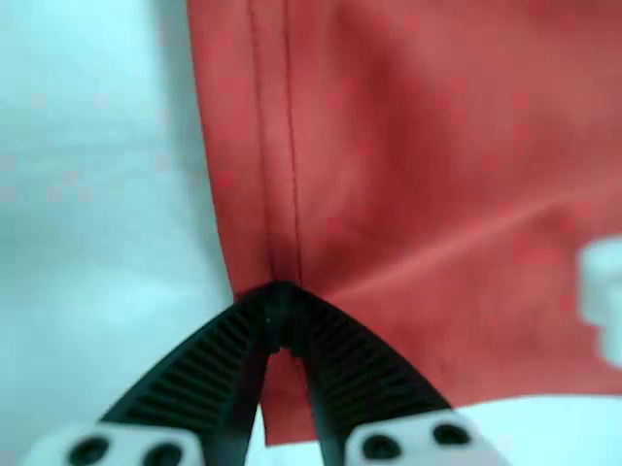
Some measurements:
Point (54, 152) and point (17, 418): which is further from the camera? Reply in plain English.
When point (54, 152) and point (17, 418) are compared by camera distance, the farther is point (17, 418).
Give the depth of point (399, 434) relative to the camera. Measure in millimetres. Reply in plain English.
The photo places point (399, 434) at a depth of 76 millimeters.
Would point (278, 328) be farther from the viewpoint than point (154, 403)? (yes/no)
yes
